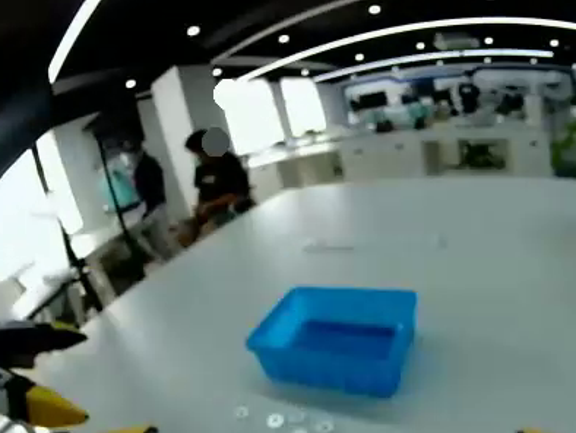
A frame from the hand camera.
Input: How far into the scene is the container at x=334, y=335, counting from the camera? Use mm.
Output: 367 mm
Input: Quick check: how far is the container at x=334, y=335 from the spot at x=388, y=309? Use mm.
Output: 78 mm
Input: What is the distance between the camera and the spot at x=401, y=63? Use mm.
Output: 4492 mm
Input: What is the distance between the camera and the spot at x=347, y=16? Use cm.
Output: 336.9 cm
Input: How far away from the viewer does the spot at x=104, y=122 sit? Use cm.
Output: 164.0 cm
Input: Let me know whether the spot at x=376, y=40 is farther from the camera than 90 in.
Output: Yes
